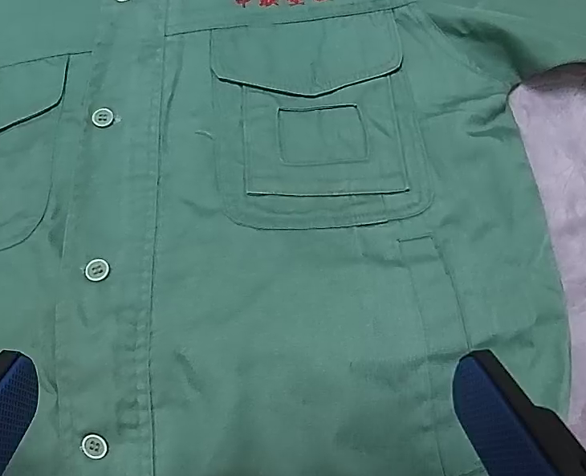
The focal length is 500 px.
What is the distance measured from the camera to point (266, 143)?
12.52 inches

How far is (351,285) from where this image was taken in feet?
0.920

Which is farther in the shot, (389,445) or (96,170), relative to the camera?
(96,170)

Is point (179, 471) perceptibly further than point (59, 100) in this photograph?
No

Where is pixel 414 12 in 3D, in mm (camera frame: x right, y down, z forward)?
(92, -164, 330)

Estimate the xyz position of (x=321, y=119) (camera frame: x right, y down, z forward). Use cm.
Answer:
(2.0, -7.9, 32.3)

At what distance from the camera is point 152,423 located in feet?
0.843

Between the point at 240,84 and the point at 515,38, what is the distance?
7.81 inches

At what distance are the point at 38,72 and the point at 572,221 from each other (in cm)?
40.4

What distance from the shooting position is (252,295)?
281 mm

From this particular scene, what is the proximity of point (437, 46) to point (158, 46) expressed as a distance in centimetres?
20.4

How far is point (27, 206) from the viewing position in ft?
1.000

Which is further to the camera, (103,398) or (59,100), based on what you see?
(59,100)

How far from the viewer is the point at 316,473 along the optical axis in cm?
24.7

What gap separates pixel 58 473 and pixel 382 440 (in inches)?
7.46

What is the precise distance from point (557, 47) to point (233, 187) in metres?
0.245

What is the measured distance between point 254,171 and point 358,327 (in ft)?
0.385

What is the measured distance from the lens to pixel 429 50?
323 millimetres

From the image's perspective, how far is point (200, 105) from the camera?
12.89 inches

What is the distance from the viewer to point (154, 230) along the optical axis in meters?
0.298

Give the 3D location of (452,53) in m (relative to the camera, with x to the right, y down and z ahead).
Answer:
(0.114, -0.127, 0.318)
